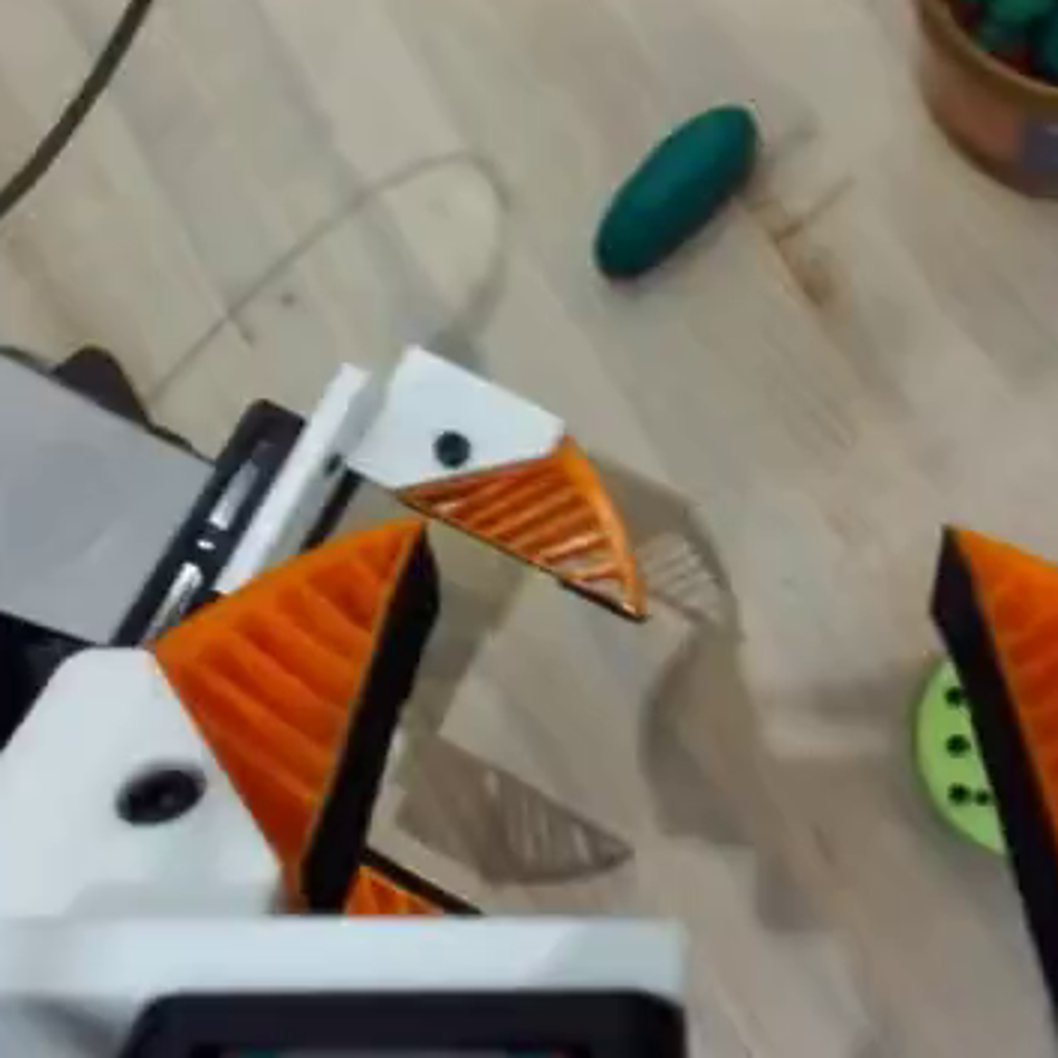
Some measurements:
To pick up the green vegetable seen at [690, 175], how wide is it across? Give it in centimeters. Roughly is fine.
Roughly 4 cm

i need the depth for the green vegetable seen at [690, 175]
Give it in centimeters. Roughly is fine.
Roughly 46 cm

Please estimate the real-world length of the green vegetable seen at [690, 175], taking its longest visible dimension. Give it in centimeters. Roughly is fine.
Roughly 9 cm

